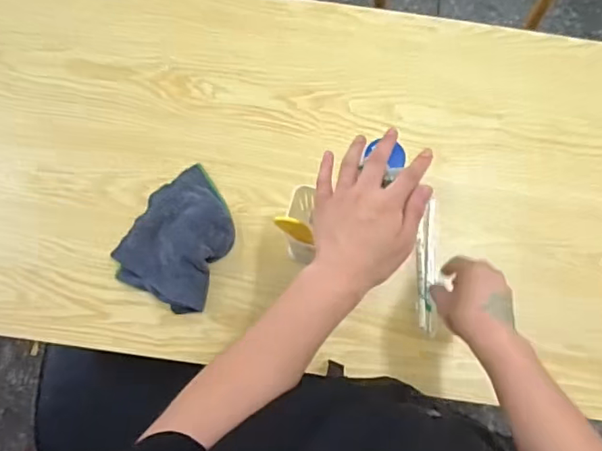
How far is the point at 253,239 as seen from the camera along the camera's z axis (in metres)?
0.768

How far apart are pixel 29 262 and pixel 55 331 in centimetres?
10.5

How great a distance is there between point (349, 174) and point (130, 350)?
422mm

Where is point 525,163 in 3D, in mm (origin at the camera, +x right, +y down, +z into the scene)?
(341, -93, 775)

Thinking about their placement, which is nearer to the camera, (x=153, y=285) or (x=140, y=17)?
(x=153, y=285)

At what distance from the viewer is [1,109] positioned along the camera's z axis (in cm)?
83.4

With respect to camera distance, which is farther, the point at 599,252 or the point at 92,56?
the point at 92,56

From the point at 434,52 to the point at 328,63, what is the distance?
6.64 inches

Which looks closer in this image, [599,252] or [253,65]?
[599,252]

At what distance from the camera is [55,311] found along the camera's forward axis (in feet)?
2.583

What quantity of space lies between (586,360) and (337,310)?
45.0 centimetres

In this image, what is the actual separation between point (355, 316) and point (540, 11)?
2.629 ft

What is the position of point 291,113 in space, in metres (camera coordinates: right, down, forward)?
(-0.012, -0.172, 0.815)

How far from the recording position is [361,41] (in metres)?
0.831

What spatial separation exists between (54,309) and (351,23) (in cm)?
61.9

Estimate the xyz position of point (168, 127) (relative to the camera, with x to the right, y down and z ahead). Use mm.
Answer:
(-197, -148, 817)

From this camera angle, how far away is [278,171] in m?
0.799

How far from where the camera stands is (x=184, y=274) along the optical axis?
731 millimetres

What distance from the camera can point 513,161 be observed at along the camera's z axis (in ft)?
2.551

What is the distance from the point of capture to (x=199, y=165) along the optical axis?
806 millimetres

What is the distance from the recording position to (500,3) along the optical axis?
1.616 m
